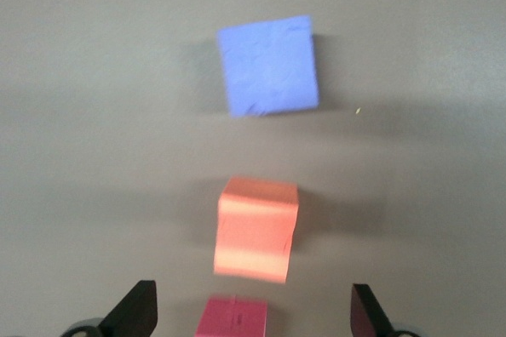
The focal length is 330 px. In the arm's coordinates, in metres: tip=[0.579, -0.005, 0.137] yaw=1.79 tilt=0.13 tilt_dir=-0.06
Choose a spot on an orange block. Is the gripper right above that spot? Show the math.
Orange block: pixel (256, 208)
Where the gripper would land: (266, 230)
Gap right in the image ≈ -0.007 m
Gap up in the image ≈ 0.019 m
Image right, in the arm's axes = (cos(yaw), sin(yaw)) = (cos(1.79), sin(1.79)) = (-0.217, 0.976)
Image up, in the arm's axes = (-sin(yaw), cos(yaw)) = (-0.976, -0.217)
Move = gap right × image right + gap up × image up = -0.007 × (-0.217, 0.976) + 0.019 × (-0.976, -0.217) = (-0.017, -0.011) m
New position = tip + move = (0.579, -0.005) + (-0.017, -0.011) = (0.562, -0.016) m
Length of the move = √((-0.017)² + (-0.011)²) = 0.02025 m
Lined up (within 0.02 m)? 0.02025 ≥ 0.02, so no
